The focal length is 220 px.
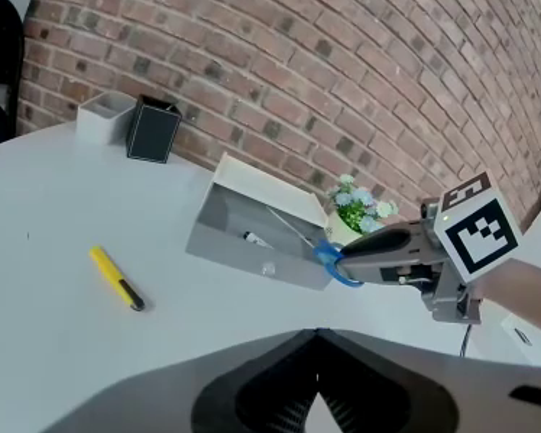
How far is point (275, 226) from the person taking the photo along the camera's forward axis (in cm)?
45.1

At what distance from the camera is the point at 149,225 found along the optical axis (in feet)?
1.03

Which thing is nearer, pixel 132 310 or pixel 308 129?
pixel 132 310

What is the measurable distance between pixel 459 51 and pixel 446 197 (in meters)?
0.63

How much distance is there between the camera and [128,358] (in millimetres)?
163

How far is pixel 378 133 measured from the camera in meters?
0.54

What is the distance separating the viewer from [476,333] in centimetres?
72.9

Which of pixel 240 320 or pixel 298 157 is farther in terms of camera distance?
pixel 298 157

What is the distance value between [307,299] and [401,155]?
51.3 centimetres

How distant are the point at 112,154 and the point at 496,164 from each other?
121.3 cm

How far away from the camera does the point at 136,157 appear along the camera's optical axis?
1.425 feet

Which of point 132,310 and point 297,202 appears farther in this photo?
point 297,202

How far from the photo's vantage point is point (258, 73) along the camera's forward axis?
469mm

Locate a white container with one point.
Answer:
(104, 113)

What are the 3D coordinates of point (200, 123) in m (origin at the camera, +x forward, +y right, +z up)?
(0.525, -0.180, 0.230)

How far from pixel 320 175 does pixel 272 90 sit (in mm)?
261

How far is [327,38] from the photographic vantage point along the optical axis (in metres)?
0.42

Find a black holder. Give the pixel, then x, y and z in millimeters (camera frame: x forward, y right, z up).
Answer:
(154,129), at (420, -243, 176)

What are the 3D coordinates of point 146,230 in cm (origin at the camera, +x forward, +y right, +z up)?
(30.1, -17.8, -2.0)
